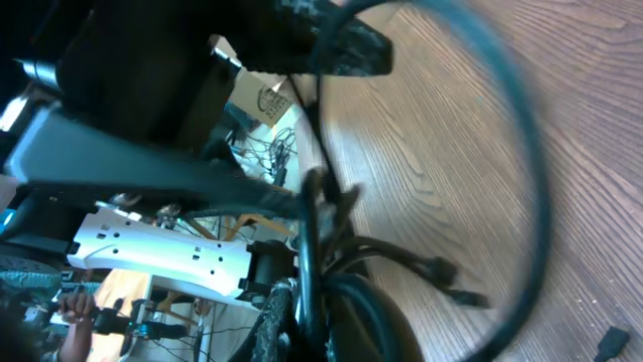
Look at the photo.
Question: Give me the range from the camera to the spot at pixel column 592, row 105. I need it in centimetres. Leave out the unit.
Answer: 35.8

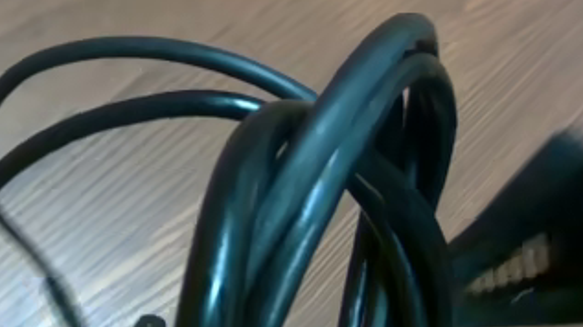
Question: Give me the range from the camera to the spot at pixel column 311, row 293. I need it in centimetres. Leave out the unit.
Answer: 46.6

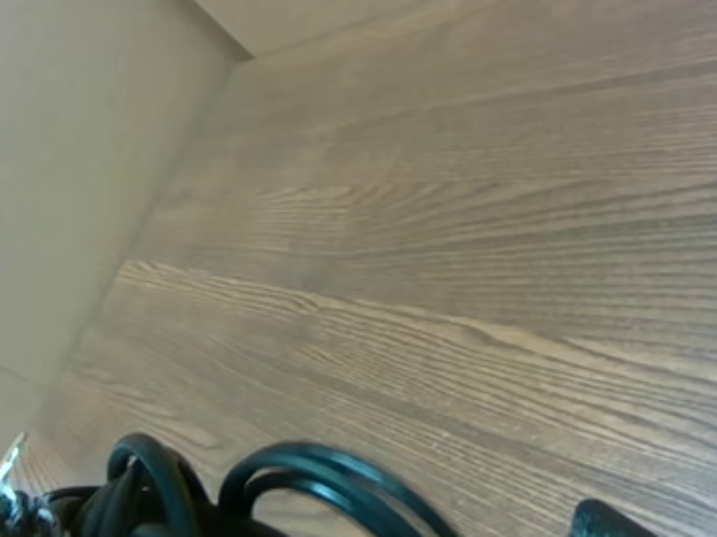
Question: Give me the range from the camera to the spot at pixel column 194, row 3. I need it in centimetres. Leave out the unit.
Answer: 106.3

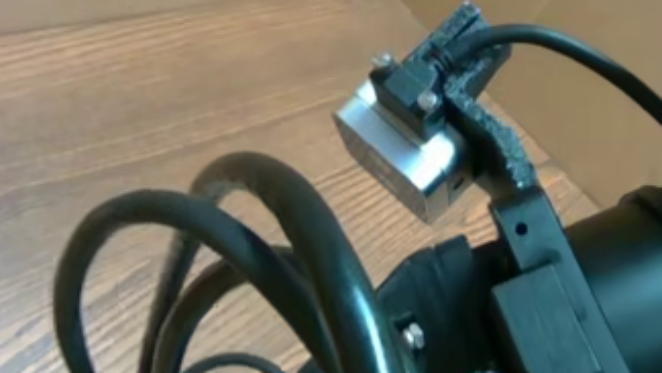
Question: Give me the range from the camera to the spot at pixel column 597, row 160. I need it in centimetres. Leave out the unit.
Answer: 89.3

